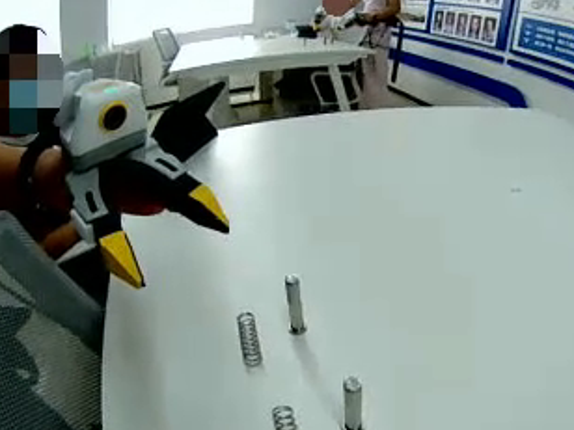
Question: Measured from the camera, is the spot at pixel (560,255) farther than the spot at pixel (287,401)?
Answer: Yes.

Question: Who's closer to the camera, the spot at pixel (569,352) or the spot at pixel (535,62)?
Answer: spot at pixel (569,352)

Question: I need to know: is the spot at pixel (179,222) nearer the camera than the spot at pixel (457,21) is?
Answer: Yes.

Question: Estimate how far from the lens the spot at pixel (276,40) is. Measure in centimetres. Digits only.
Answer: 313.4

